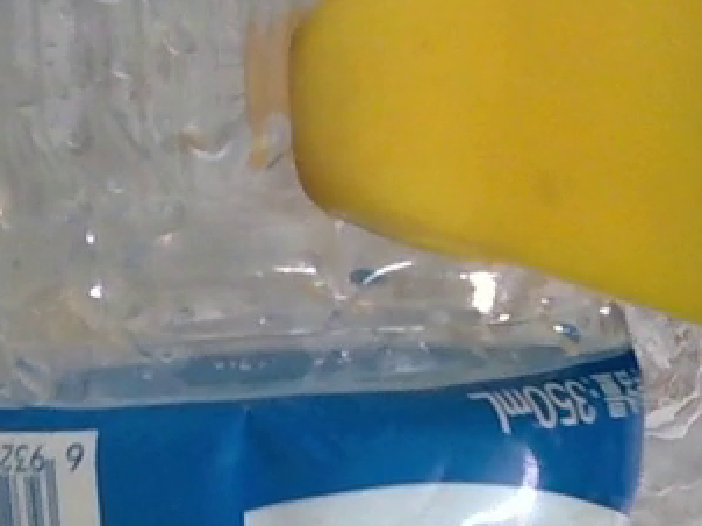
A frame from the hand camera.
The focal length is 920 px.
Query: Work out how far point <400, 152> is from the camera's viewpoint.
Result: 6.8 centimeters
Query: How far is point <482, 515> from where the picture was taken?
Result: 6.8 centimeters
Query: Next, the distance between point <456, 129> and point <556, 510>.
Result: 3.1 centimeters
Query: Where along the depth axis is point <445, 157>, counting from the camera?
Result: 6.6 centimeters
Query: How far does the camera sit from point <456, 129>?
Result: 6.5 centimeters
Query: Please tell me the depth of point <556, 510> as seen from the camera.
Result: 7.1 centimeters
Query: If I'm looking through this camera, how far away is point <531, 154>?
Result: 6.2 centimeters
